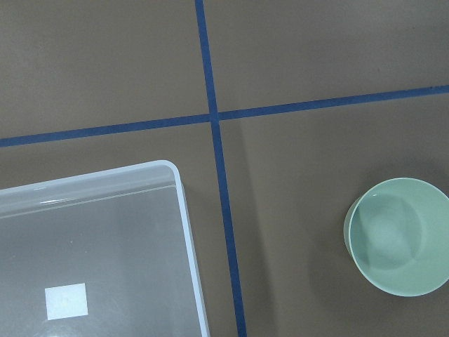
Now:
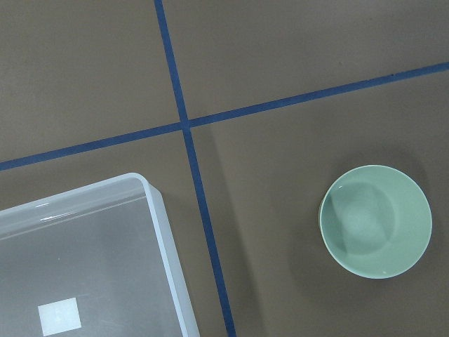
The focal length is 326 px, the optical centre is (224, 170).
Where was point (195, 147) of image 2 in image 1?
[222, 140]
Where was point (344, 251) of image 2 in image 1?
[367, 264]
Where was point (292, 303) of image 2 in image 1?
[307, 312]
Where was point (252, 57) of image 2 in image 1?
[290, 54]
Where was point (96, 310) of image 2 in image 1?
[105, 299]
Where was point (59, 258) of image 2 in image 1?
[71, 241]
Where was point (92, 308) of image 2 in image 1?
[101, 296]
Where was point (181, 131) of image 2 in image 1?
[209, 123]
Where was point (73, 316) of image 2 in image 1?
[80, 302]
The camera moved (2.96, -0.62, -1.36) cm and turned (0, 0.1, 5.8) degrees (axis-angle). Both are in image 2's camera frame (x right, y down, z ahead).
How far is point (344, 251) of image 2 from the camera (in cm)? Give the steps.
Match in image 1: (367, 264)
Lens distortion: small
Without the rotation = (367, 264) rotated by (0, -0.1, -5.8) degrees = (375, 249)
Shift in x = 375 - 344 = 31 px
Pixels from centre = 375 - 224 = 151 px
Depth = (focal length * move right - pixels from centre * move ahead) / shift = (326 * 2.96 - 151 * (-1.36)) / 31 = (964.96 - (-205.36)) / 31 = 1170.32 / 31 = 37.8 cm
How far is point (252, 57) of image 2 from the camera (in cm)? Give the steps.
Match in image 1: (290, 54)
Lens distortion: small
Without the rotation = (290, 54) rotated by (0, -0.1, -5.8) degrees = (277, 48)
Shift in x = 277 - 252 = 25 px
Pixels from centre = 277 - 224 = 53 px
Depth = (focal length * move right - pixels from centre * move ahead) / shift = (326 * 2.96 - 53 * (-1.36)) / 25 = (964.96 - (-72.08)) / 25 = 1037.04 / 25 = 41.5 cm
